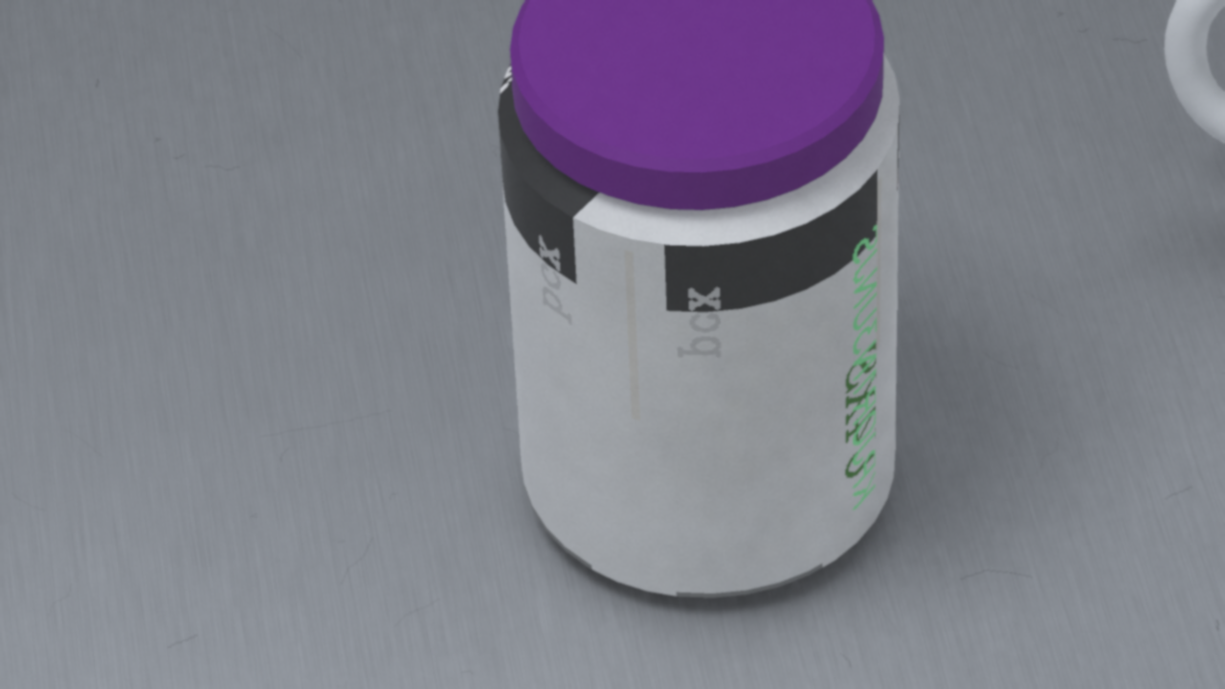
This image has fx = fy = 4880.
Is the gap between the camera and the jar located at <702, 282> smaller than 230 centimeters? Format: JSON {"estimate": true}
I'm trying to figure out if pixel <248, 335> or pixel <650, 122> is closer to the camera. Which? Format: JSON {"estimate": "pixel <650, 122>"}
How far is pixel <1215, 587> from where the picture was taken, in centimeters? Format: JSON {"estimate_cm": 111.3}
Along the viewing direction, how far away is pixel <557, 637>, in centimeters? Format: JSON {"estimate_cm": 110.9}
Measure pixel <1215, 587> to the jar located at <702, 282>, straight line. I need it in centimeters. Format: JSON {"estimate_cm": 15.7}
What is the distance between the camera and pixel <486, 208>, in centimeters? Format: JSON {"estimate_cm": 120.8}
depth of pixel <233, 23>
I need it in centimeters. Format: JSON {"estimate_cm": 125.9}
